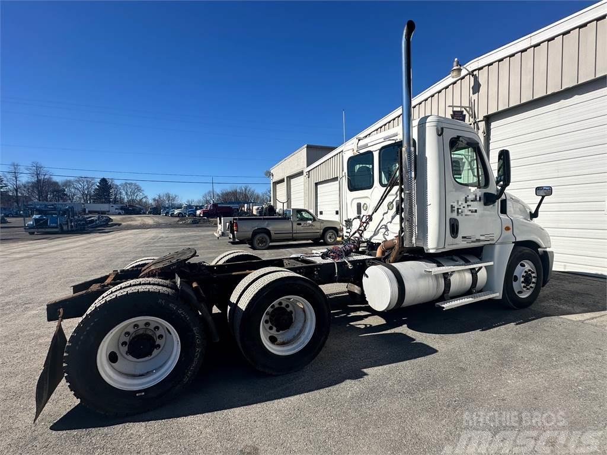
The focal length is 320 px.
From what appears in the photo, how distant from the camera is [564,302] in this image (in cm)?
577

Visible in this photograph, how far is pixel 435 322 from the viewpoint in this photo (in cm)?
482

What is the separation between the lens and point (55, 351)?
104 inches

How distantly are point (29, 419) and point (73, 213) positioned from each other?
34.2 meters

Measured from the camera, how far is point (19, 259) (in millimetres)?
12602

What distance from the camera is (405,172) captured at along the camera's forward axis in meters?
4.52

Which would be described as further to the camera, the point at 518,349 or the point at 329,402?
the point at 518,349

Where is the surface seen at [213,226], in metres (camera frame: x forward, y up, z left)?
(37.81, 0.18, 10.72)

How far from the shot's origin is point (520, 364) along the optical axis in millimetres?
3479

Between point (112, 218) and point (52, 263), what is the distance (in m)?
47.6

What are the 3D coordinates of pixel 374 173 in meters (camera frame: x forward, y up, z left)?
(5.42, 0.92, -1.20)

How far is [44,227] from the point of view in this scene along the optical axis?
28.0 m

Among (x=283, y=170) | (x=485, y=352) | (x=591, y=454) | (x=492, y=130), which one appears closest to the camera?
(x=591, y=454)

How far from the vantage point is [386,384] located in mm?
3113

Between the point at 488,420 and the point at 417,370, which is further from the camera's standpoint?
the point at 417,370

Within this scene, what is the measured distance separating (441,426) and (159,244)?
1711 centimetres

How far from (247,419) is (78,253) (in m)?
14.6

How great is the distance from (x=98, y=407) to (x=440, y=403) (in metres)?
2.90

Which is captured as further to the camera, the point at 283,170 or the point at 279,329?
the point at 283,170

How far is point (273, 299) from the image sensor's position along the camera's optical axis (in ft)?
11.0

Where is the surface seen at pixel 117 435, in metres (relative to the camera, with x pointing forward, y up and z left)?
(2.46, -1.60, 1.44)

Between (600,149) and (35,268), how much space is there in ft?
52.6

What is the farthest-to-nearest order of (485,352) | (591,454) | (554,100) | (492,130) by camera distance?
(492,130)
(554,100)
(485,352)
(591,454)
